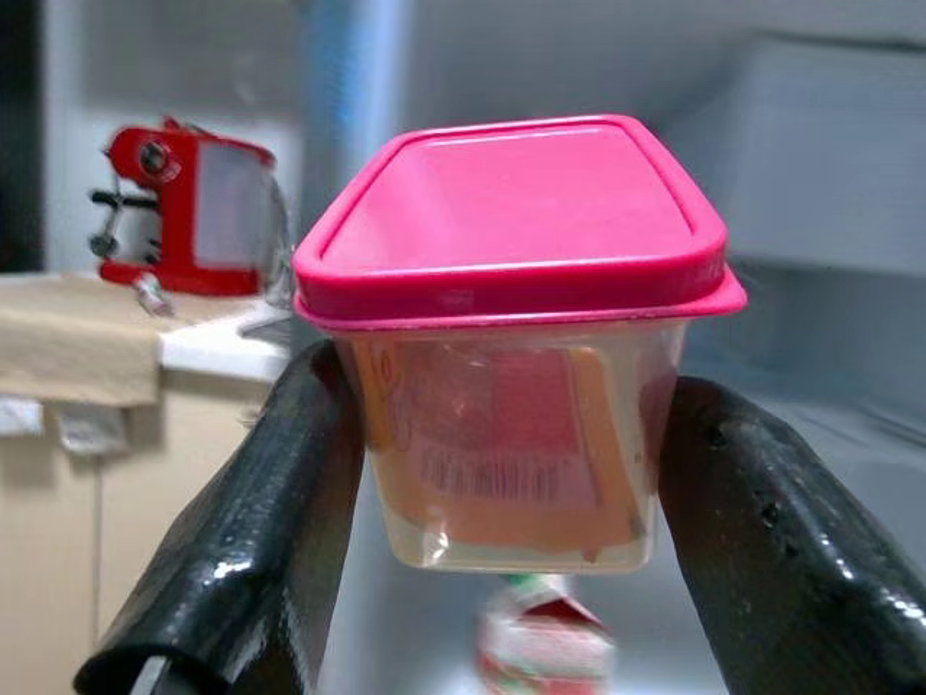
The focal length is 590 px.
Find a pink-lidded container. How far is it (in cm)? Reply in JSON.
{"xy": [507, 275], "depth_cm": 7.1}
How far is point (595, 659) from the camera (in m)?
0.340
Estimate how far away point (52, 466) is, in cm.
73.3
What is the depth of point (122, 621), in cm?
5.5
